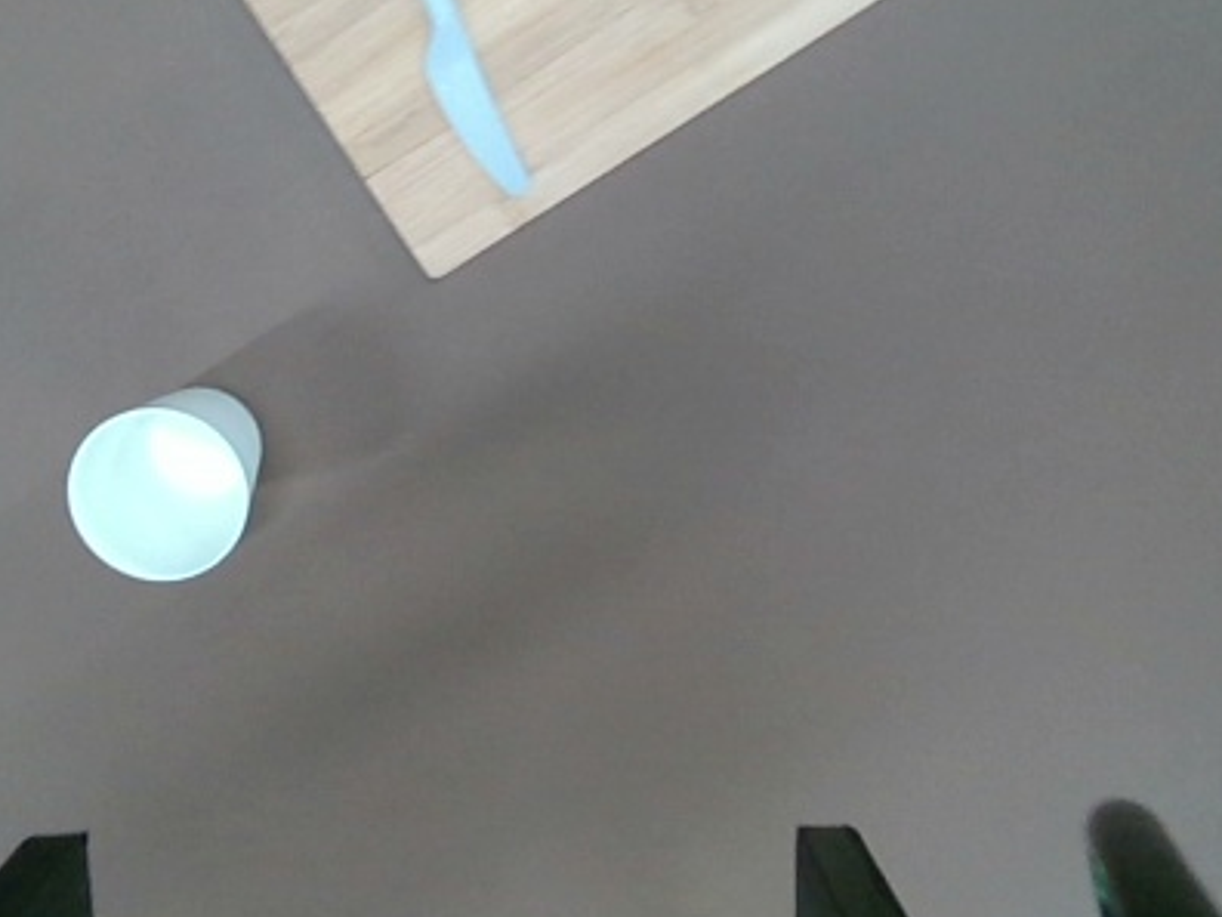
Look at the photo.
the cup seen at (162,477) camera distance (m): 0.509
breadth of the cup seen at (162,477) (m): 0.078
